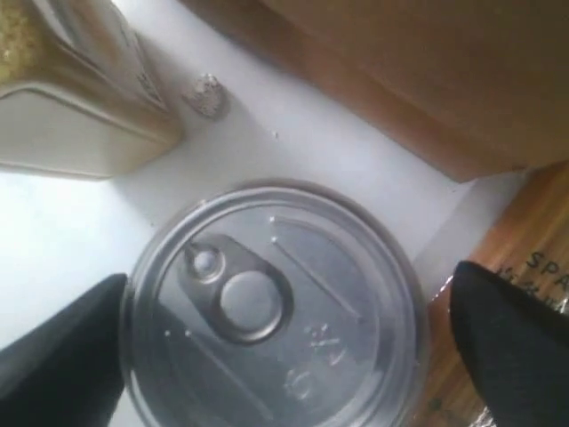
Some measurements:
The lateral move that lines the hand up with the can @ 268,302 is 0.003 m to the left.
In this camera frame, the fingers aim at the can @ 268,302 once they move up.
